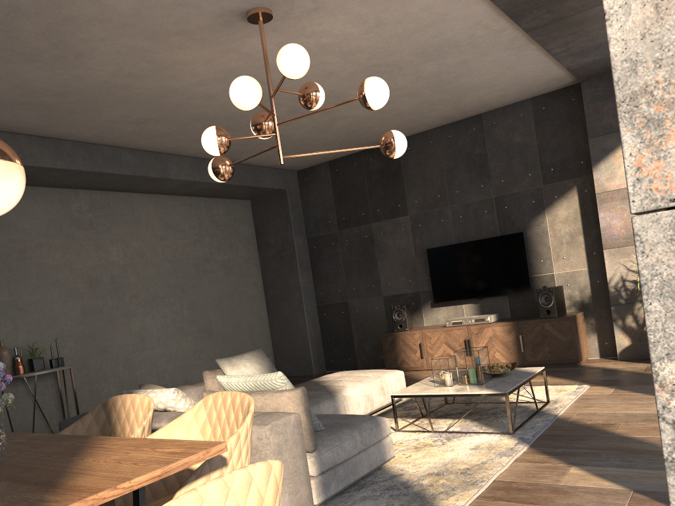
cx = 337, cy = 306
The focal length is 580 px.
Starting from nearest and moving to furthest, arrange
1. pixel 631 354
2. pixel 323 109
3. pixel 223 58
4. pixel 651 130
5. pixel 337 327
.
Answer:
pixel 651 130, pixel 323 109, pixel 223 58, pixel 631 354, pixel 337 327

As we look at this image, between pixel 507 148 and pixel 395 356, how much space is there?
288 cm

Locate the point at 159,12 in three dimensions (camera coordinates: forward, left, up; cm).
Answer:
(364, 111, 183)

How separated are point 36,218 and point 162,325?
76.2 inches

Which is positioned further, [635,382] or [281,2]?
[635,382]

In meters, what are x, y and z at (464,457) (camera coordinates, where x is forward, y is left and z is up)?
(3.67, -0.80, -0.95)

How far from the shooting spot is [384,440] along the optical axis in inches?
144

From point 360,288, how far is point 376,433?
4.83m

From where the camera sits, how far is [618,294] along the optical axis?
6.20 metres

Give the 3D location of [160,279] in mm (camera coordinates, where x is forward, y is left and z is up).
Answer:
(7419, 2256, 340)

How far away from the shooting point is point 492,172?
7040 mm

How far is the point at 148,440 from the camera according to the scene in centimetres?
194

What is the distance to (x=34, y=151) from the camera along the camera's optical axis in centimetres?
550

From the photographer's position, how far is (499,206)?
7032 millimetres

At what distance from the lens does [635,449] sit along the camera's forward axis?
3.41 metres

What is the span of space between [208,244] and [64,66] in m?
4.05

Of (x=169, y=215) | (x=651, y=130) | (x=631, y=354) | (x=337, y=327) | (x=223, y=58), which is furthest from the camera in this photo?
(x=337, y=327)

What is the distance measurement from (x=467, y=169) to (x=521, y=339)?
2.24 meters

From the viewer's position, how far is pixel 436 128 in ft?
24.3

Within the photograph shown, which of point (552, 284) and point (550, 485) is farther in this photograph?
point (552, 284)

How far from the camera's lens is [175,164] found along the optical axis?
6856 millimetres

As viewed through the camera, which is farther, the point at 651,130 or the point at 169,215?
the point at 169,215

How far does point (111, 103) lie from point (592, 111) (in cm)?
479
